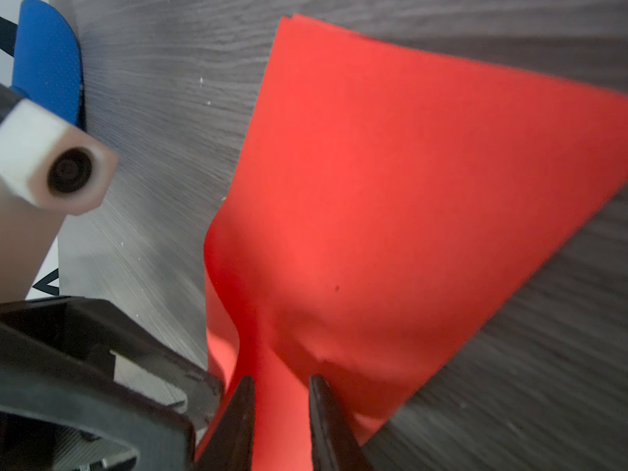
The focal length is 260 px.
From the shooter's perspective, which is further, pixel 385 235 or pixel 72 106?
pixel 72 106

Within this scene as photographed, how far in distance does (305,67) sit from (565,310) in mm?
87

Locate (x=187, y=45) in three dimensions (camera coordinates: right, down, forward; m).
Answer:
(-0.064, -0.088, 0.125)

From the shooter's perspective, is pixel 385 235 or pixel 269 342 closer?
pixel 385 235

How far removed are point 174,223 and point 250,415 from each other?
0.359ft

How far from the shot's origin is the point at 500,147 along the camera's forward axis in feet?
0.20

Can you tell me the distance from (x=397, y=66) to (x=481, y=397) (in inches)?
3.08

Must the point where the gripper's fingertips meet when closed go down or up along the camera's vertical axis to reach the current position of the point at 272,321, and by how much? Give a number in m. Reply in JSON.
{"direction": "up", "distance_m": 0.020}

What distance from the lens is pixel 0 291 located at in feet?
0.28

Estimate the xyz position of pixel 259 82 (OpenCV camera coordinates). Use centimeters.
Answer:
(-2.1, -5.4, 9.9)

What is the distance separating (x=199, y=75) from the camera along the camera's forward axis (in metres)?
0.12

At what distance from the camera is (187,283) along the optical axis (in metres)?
0.14

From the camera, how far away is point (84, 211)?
101 mm

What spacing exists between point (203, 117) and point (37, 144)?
0.208 ft

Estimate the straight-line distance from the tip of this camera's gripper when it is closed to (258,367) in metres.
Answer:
0.02

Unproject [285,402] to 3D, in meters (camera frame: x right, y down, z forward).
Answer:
(-0.012, 0.061, 0.101)

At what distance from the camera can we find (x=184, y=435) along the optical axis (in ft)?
0.26

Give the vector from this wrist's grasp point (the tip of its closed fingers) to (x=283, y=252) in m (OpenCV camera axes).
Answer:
(0.000, -0.045, 0.004)

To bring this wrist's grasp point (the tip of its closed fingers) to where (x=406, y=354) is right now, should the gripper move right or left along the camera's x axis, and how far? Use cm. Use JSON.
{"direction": "right", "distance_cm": 3.7}

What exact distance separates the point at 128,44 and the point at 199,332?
0.18 m

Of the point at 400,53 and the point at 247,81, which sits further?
the point at 247,81

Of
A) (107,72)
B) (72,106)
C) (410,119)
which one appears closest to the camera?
(410,119)

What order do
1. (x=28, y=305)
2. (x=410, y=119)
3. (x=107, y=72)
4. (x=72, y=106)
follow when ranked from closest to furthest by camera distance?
(x=410, y=119) → (x=28, y=305) → (x=107, y=72) → (x=72, y=106)

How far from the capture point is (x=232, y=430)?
6.6 cm

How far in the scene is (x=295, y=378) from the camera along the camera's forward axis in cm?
9.8

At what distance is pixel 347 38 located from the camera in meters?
0.08

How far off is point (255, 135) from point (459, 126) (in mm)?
68
